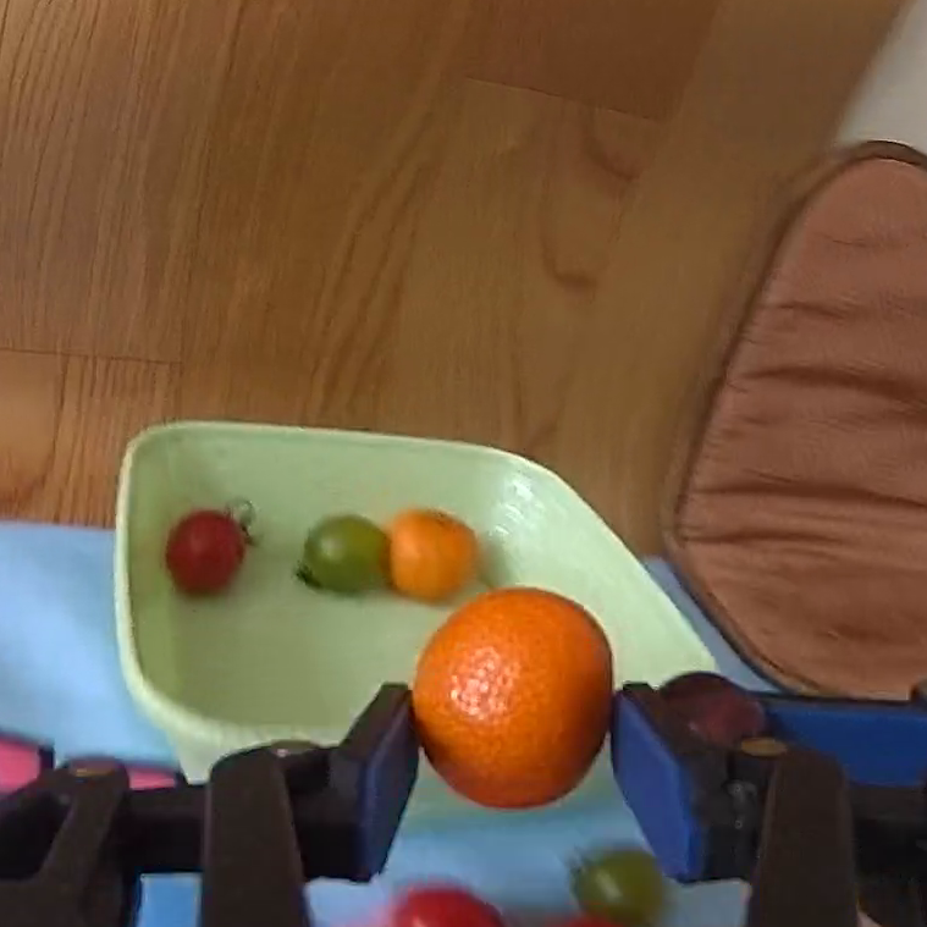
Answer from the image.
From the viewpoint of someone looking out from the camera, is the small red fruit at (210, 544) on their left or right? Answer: Left.
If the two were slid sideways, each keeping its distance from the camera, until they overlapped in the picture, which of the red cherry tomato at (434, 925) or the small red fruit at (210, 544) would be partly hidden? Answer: The small red fruit.
